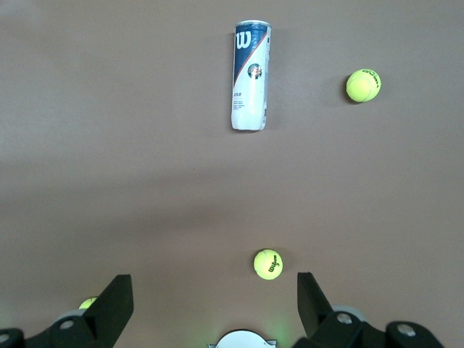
Which way, right or left, is the wrong direction to pan the camera to centre the ball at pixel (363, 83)?

Left.

Which way should the ball be pushed to move it toward the nearest side edge of the photo, right or left?

Right.

